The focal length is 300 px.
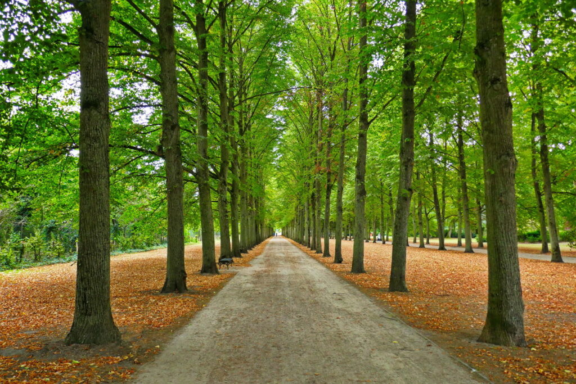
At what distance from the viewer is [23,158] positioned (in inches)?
361

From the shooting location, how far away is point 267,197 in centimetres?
4041

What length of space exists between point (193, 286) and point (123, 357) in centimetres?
589

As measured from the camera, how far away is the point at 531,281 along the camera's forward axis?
10969mm

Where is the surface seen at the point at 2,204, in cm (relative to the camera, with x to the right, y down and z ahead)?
(-1538, 70, 1642)

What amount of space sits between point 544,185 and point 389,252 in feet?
38.4

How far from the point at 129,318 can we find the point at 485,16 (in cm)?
920

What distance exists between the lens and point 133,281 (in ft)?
40.4

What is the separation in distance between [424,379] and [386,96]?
396 inches

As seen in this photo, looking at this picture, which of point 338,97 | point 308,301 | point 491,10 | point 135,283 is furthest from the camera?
point 338,97

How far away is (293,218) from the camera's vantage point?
5369 centimetres

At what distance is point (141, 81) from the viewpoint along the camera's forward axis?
11.1 metres

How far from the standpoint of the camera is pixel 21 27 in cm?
458

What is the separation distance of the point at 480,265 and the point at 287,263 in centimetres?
1022

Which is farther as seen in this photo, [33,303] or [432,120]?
[432,120]

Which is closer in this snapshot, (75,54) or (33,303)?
(75,54)

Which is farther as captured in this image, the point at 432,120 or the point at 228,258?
the point at 228,258

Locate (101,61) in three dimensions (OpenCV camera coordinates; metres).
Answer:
(-3.21, -2.26, 5.25)

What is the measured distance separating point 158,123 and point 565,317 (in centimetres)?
1287

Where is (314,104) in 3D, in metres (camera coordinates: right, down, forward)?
(1.96, -6.57, 22.83)

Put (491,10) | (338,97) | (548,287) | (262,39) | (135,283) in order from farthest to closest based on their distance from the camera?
(338,97)
(262,39)
(135,283)
(548,287)
(491,10)

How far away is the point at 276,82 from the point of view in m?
16.6

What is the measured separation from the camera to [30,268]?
17578 mm
